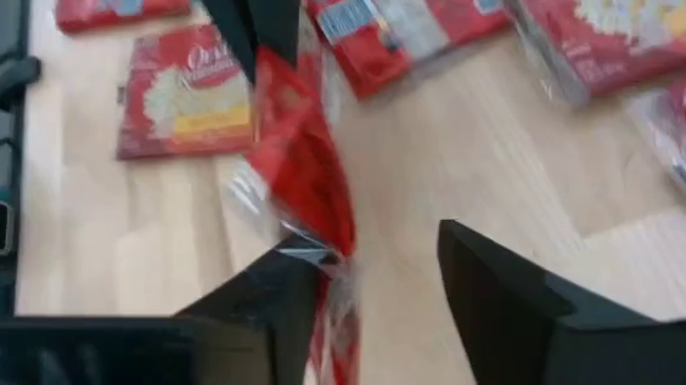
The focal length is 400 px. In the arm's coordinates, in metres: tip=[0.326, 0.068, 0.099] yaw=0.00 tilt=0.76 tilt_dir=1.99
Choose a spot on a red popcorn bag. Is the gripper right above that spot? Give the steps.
Red popcorn bag: pixel (123, 0)
Spot straight below the gripper: (434, 265)
Error right in the picture ~ -0.241 m
Error up in the picture ~ 0.226 m
Picture right, in the arm's axes = (cos(yaw), sin(yaw)) = (cos(0.00), sin(0.00)) = (1.000, 0.000)
Picture up, in the arm's axes = (-sin(yaw), cos(yaw)) = (0.000, 1.000)
Move = error right * picture right + error up * picture up = -0.241 * (1.000, 0.000) + 0.226 * (0.000, 1.000) = (-0.241, 0.226) m
Goal = tip + move = (0.326, 0.068) + (-0.241, 0.226) = (0.085, 0.294) m
Distance to move = sqrt((-0.241)**2 + 0.226**2) = 0.330 m
Lined up (within 0.02 m)? 0.330 >= 0.02, so no
